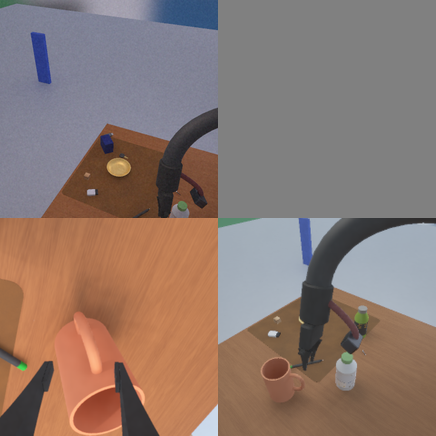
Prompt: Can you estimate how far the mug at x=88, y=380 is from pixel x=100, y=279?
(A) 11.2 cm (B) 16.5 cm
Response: A

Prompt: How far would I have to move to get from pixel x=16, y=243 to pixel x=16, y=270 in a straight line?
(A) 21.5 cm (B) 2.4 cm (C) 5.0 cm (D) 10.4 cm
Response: B

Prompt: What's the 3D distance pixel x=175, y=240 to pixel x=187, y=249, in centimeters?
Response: 2.3 cm

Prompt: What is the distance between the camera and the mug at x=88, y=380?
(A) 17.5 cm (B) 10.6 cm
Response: A

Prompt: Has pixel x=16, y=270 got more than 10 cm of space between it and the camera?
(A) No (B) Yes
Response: B

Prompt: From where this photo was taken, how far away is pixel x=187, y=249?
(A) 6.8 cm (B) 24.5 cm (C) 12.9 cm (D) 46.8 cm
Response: B

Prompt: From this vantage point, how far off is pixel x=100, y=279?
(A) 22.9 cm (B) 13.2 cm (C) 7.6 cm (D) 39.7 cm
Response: A

